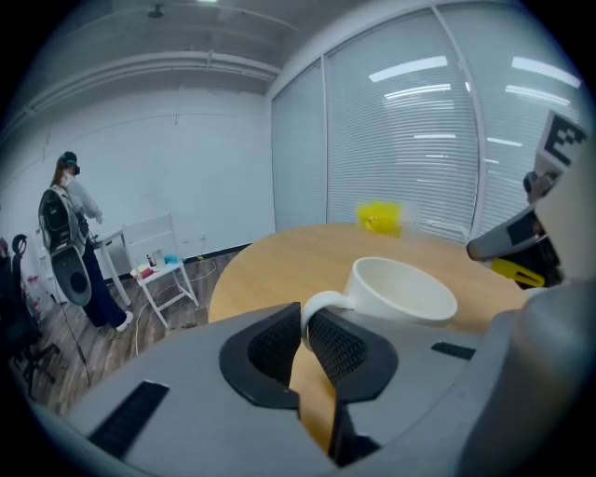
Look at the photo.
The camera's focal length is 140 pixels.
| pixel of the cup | (x=402, y=291) |
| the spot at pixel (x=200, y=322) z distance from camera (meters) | 0.87 |
